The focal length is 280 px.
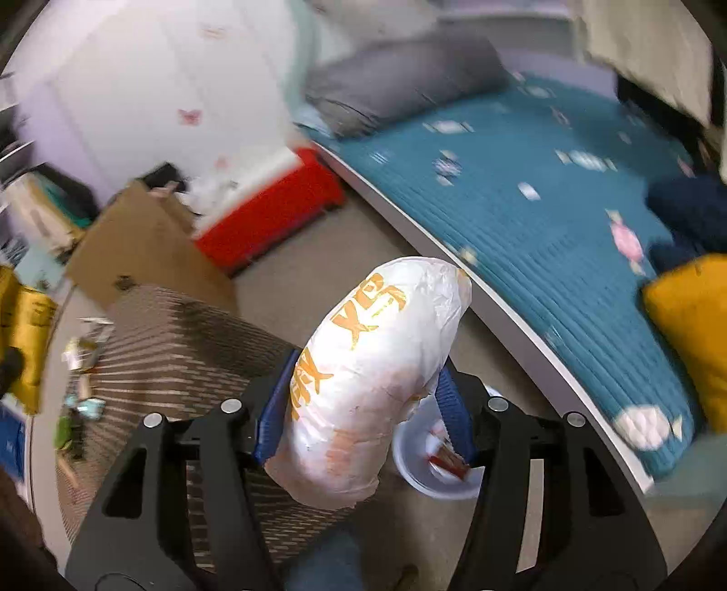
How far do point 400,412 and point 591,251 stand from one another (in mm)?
506

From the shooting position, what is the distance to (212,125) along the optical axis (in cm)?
120.0

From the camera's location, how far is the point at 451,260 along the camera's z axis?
0.549m

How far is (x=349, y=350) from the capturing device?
0.085 m

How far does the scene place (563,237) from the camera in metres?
0.428

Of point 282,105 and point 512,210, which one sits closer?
point 512,210

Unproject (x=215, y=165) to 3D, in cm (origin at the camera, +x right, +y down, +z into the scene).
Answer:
(-85.8, -66.1, 134.6)

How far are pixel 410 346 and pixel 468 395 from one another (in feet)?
0.084

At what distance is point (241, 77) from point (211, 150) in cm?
44.6

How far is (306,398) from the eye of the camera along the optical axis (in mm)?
84

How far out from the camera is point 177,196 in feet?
3.811

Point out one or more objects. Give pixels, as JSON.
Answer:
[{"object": "white bin", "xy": [429, 471]}]

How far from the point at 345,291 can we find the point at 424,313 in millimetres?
1054

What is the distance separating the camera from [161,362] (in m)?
0.204

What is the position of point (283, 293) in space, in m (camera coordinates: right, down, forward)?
(-0.379, 0.062, 1.261)

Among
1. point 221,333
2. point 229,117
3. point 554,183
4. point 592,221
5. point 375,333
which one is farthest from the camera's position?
point 229,117

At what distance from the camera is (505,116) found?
2.590 feet

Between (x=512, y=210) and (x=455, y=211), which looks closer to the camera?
(x=512, y=210)
